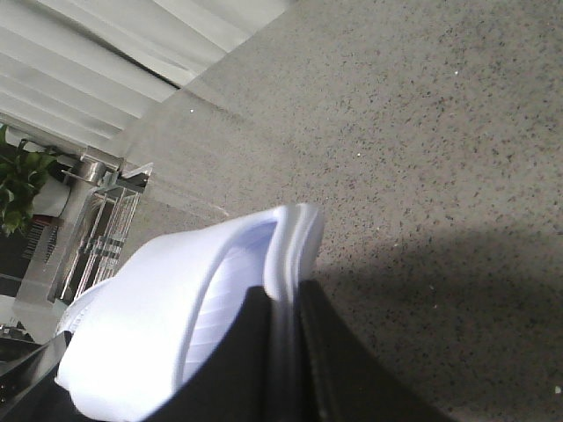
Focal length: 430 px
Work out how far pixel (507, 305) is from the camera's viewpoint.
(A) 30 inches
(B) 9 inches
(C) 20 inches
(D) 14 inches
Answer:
(B) 9 inches
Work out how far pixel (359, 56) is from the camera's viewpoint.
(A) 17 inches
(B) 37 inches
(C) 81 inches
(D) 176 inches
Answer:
(A) 17 inches
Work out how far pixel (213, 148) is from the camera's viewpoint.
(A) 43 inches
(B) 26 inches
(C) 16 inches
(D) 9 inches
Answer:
(B) 26 inches
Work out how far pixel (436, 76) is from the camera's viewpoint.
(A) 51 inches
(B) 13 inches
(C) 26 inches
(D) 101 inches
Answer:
(B) 13 inches
